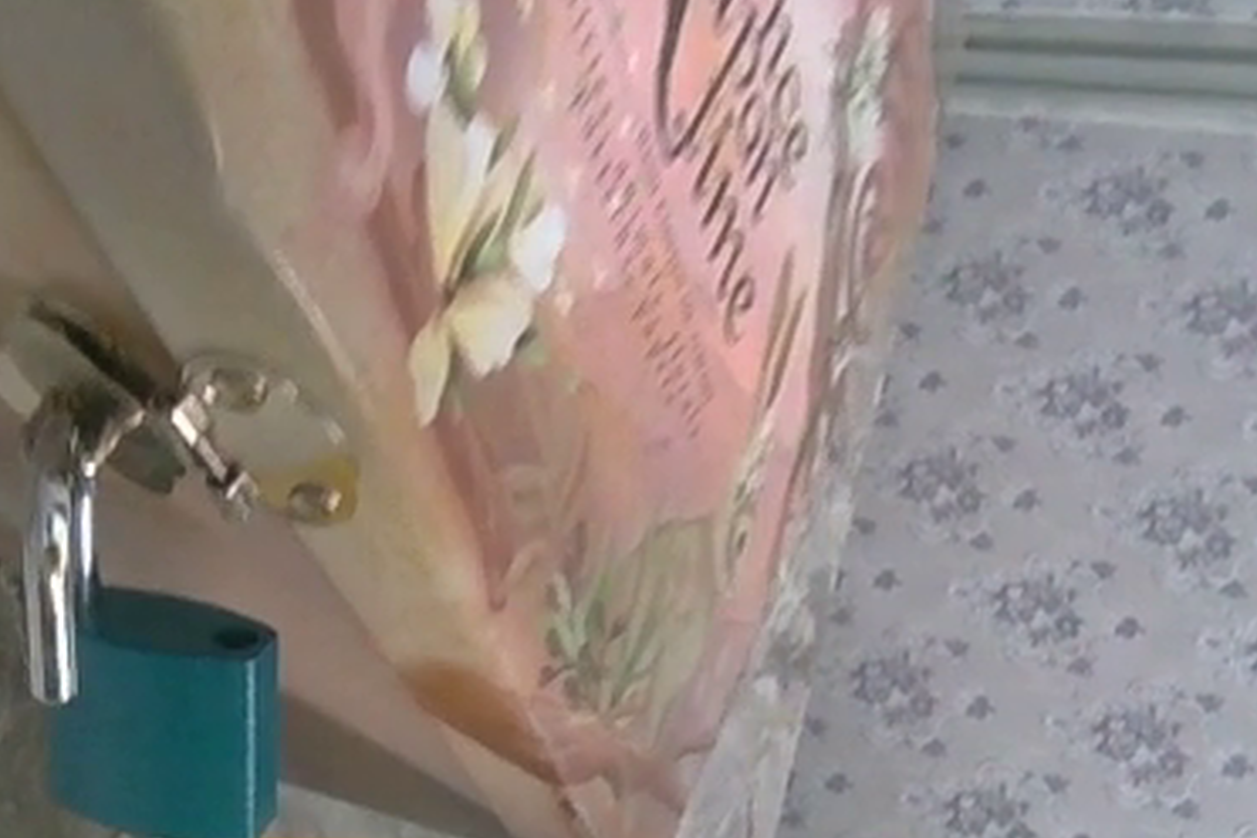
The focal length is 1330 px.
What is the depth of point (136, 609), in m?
0.139
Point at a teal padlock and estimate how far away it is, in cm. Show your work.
Pixel: (167, 734)
Opposite edges: (62, 705), (277, 731)
Apparent span = √((277 − 62)² + (731 − 705)²) = 217 px
True span ≈ 2.2 cm
Distance from the camera = focal length × true span / apparent span = 1330 × 2.2 / 217 = 13.5 cm
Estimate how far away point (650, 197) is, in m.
0.155
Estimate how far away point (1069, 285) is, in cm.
73.6
